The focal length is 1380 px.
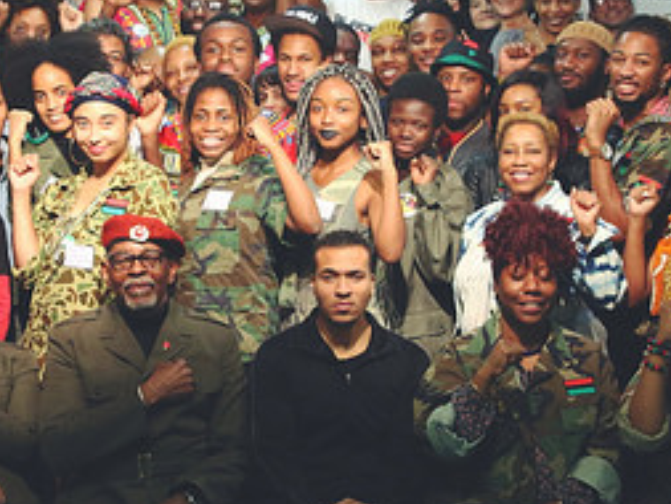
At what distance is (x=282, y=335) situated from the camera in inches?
135

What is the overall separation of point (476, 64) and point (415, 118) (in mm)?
476

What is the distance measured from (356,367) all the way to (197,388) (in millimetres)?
393

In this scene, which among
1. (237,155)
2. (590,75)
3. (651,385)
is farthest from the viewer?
(590,75)

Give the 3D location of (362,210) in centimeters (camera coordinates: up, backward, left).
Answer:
(11, -385, -7)

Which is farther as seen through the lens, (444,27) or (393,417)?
(444,27)

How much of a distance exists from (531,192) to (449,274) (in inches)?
12.6

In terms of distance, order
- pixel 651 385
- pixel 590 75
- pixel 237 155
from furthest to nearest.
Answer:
pixel 590 75 > pixel 237 155 > pixel 651 385

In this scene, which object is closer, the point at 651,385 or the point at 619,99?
the point at 651,385

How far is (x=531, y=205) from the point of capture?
11.5ft

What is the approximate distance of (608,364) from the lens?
341cm

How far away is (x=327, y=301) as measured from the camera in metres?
3.34

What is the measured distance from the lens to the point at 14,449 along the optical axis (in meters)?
3.33

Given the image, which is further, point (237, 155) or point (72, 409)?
point (237, 155)

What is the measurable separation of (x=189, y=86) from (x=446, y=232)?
107 cm

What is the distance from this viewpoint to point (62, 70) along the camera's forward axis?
424 centimetres

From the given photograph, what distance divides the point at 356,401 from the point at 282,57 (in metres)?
1.59

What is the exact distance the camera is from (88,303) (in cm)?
362

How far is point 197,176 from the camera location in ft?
12.7

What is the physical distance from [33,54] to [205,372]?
1.50m

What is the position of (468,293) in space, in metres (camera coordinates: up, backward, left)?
(-0.11, -3.74, -0.35)

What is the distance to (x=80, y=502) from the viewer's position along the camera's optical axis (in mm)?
3292

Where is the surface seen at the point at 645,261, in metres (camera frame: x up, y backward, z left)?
(-0.03, -4.01, -0.88)
